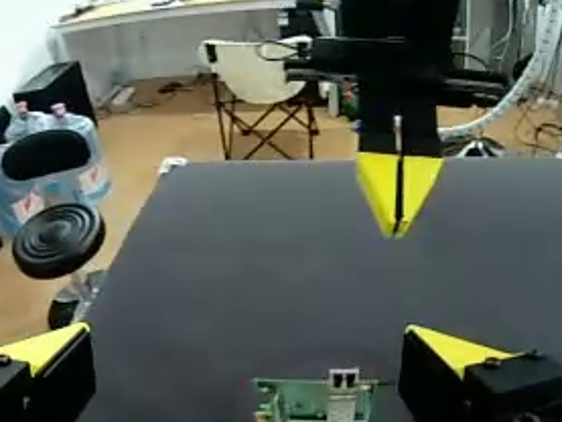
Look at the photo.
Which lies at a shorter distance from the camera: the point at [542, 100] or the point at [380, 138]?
It looks like the point at [380, 138] is nearer.
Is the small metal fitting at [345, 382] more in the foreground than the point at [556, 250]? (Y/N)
Y.
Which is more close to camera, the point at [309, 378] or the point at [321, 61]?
The point at [321, 61] is nearer.
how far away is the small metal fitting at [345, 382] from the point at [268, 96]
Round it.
They're about 1.76 m apart.
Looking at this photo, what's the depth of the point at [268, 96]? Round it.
1.87 m or so.
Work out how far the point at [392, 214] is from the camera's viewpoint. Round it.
It's 0.21 m away.
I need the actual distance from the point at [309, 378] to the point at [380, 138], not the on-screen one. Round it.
Around 0.25 m.
